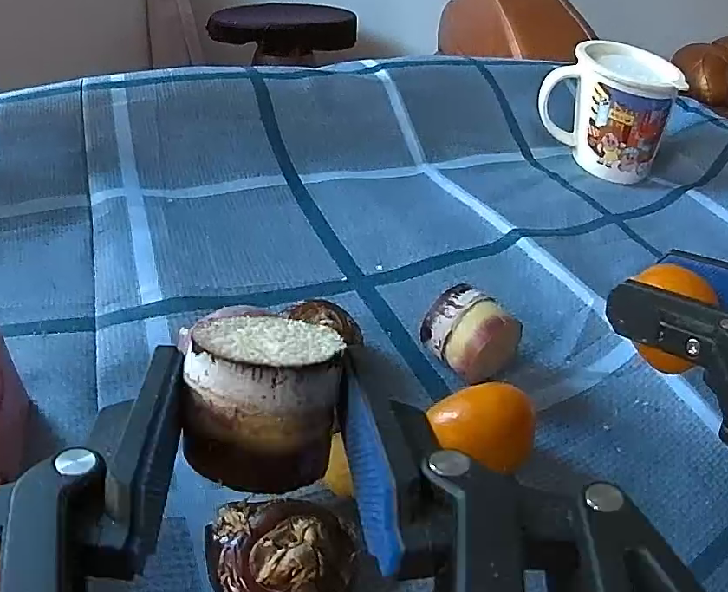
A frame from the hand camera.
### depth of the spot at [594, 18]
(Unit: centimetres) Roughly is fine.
About 221 cm.

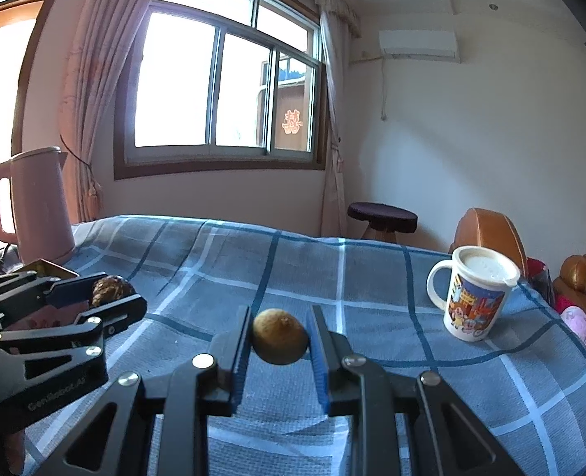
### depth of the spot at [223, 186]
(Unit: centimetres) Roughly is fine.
About 153 cm.

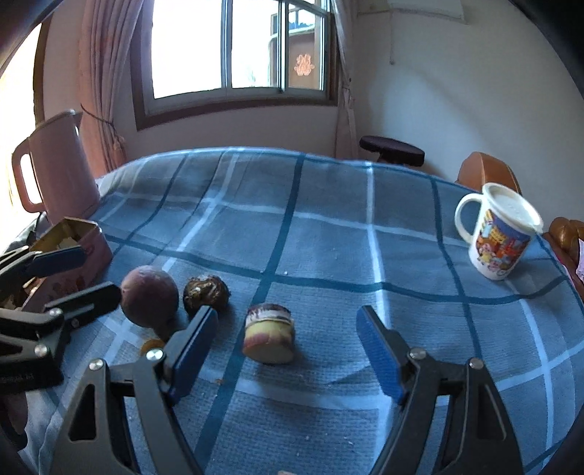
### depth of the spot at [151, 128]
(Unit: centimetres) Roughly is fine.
About 88 cm.

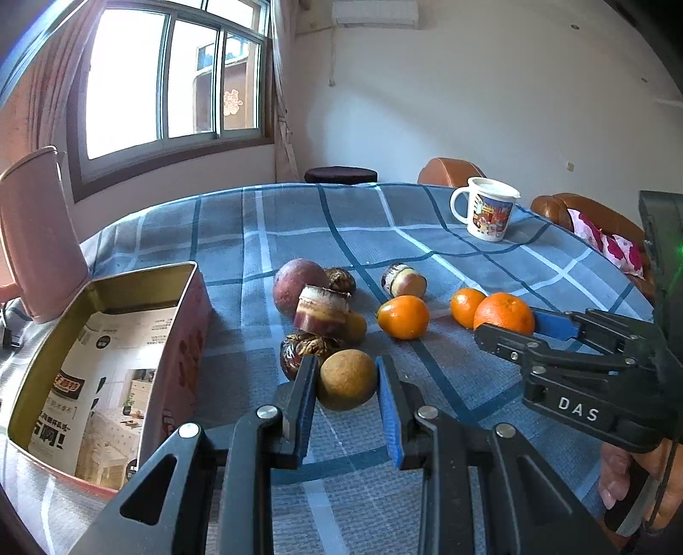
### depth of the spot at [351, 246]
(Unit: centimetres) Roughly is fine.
About 35 cm.

